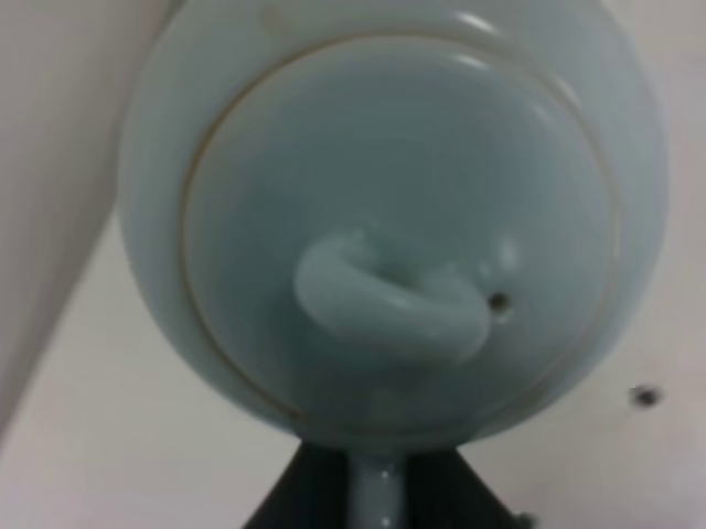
What depth would a depth sensor at the camera report for the spot at pixel 209,490?
approx. 37.8 cm
The spot at pixel 14,28 is how far from the camera?
approx. 37.7 cm
depth check: the spot at pixel 331,505 vs the spot at pixel 654,257, which is farther
the spot at pixel 654,257
camera to the spot at pixel 125,379 distance pls
approx. 39.2 cm
What's the as-the-crow-flies distance from the spot at pixel 14,28 to the spot at pixel 136,408?
approx. 22.5 cm
dist the spot at pixel 654,257 to the spot at pixel 331,505?
approx. 23.0 cm
Can you tell how far the spot at pixel 670,259 is from the camera?
approx. 27.9 cm
Checking: how far is the spot at pixel 125,379 from the spot at pixel 670,259?
approx. 29.6 cm
